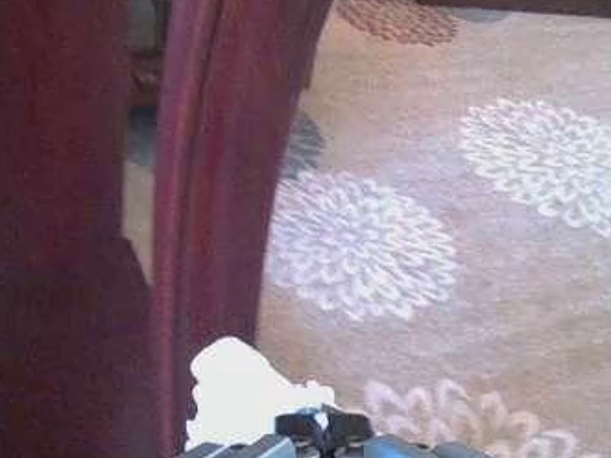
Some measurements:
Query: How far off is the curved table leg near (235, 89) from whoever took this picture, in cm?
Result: 36.5
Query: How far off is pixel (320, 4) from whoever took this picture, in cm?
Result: 34.3
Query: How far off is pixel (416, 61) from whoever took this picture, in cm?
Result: 159.0
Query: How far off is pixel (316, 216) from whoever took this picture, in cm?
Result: 110.4
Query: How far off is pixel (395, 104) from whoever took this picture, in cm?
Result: 142.8
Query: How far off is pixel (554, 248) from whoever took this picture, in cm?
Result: 115.2
